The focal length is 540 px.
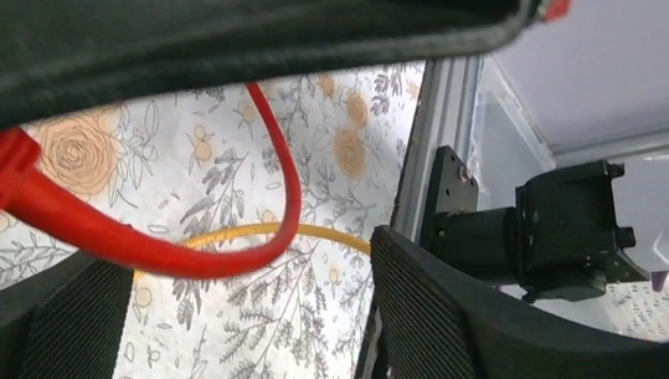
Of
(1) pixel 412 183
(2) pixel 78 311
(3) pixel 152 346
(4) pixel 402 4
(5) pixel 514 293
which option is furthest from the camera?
(1) pixel 412 183

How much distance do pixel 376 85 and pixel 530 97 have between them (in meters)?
0.355

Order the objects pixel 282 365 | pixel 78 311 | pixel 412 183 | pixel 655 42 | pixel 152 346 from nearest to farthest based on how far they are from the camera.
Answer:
1. pixel 78 311
2. pixel 152 346
3. pixel 282 365
4. pixel 412 183
5. pixel 655 42

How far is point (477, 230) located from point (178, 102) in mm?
262

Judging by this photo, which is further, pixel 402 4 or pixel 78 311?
pixel 78 311

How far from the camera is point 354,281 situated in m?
0.388

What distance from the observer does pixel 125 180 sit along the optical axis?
0.839ft

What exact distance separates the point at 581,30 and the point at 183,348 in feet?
1.925

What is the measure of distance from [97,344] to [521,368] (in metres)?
0.081

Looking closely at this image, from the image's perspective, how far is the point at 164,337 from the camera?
258mm

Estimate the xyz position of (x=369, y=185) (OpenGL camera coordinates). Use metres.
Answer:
(0.026, 0.003, -0.426)

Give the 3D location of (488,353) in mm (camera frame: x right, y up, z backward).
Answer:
(20, -22, -77)

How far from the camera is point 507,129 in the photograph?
67.7 cm

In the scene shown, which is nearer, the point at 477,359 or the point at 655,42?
the point at 477,359

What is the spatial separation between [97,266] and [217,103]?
220mm

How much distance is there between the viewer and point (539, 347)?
2.60 inches

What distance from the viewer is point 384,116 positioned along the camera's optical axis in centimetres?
46.3

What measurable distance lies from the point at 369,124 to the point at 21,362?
1.271 ft

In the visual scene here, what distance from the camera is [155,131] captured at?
276 mm

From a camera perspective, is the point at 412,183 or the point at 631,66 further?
the point at 631,66

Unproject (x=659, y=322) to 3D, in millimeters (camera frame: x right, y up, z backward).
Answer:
(450, -184, -820)

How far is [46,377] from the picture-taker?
8.0 centimetres

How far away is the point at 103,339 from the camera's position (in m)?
0.109
